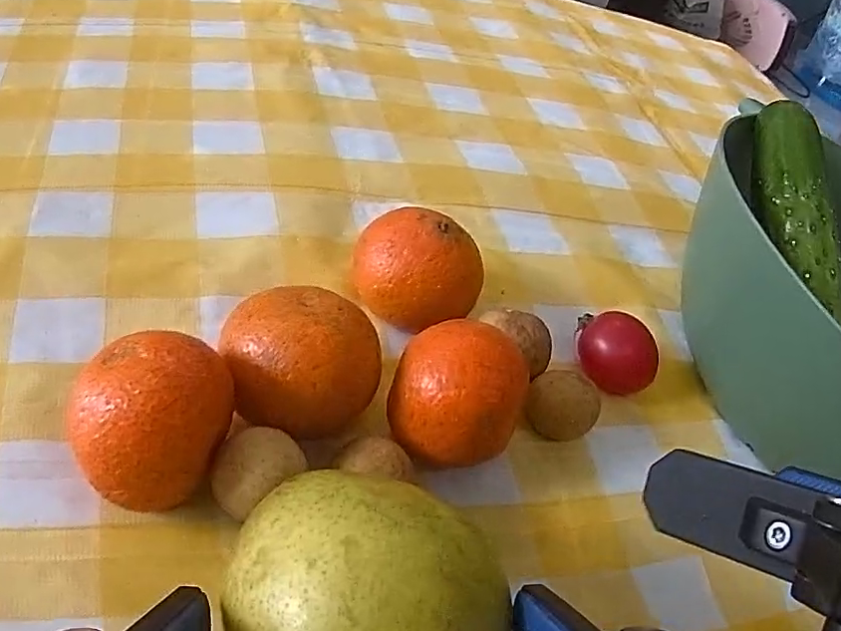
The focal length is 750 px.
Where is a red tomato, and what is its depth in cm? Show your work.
Position in the image: (617, 352)
Endpoints: (617, 310), (617, 397)
Span in pixels = 397 - 310 = 87 px
Physical span ≈ 3.2 cm
Distance = focal length * physical span / span in pixels = 750 * 3.2 / 87 = 27.6 cm
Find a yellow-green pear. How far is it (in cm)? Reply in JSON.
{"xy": [368, 621], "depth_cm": 12.4}
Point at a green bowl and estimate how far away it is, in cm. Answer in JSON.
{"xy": [786, 377], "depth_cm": 21.7}
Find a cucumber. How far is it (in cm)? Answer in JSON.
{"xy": [796, 207], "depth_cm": 25.2}
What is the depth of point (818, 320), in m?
0.195
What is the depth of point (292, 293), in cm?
20.8
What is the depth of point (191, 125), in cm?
30.6
